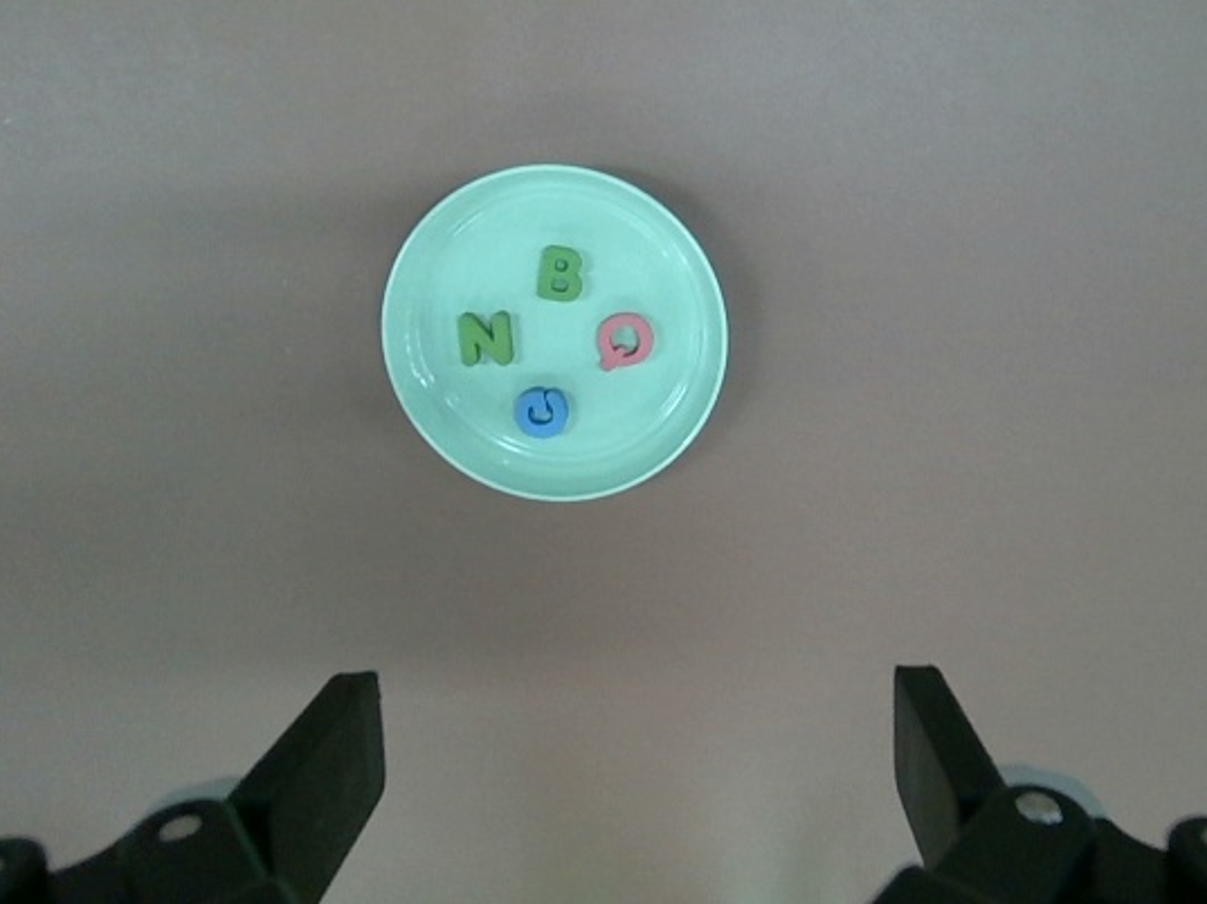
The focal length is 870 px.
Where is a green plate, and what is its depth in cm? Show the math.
Location: (558, 331)
Opposite edges: (383, 333), (727, 333)
Apparent size = 727 - 383 = 344 px
True size ~ 19.7 cm
Distance from the camera = focal length * true size / apparent size = 870 * 19.7 / 344 = 49.8 cm
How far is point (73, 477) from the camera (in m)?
0.555
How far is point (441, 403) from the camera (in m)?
0.522
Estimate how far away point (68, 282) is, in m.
0.519
